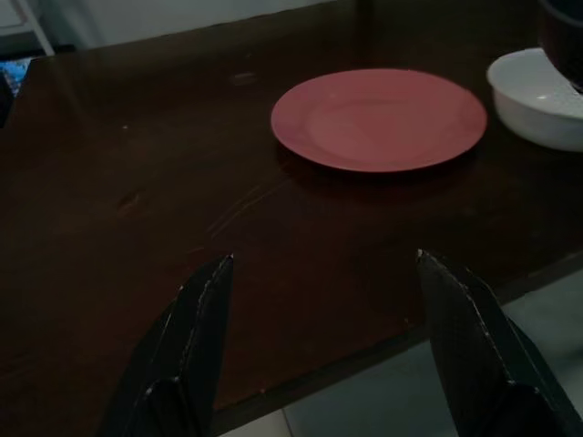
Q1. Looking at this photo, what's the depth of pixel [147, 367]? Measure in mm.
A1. 68 millimeters

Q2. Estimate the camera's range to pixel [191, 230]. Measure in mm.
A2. 294 millimeters

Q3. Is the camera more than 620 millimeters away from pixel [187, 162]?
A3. no

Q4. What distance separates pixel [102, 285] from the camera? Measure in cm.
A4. 26 centimeters

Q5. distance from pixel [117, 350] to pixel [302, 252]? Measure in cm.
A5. 13 centimeters

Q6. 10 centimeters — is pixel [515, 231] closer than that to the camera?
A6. no

